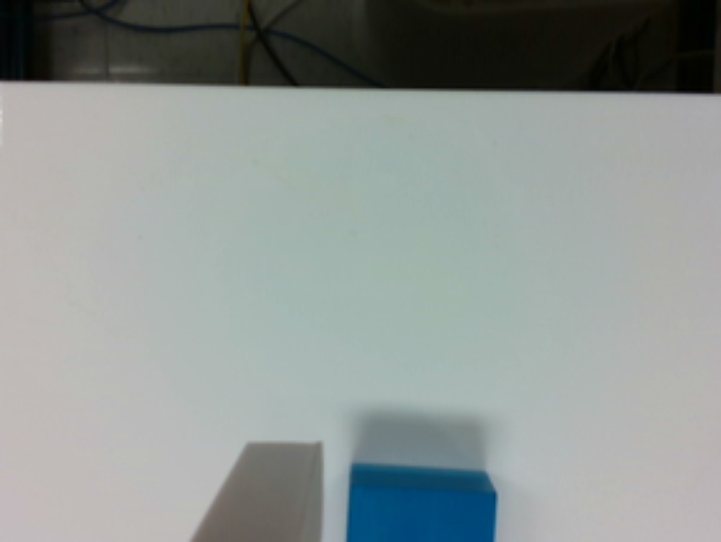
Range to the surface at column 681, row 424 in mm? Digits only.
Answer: 390
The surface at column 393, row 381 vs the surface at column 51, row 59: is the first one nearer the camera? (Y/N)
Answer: Y
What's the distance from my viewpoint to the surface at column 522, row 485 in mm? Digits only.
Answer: 392
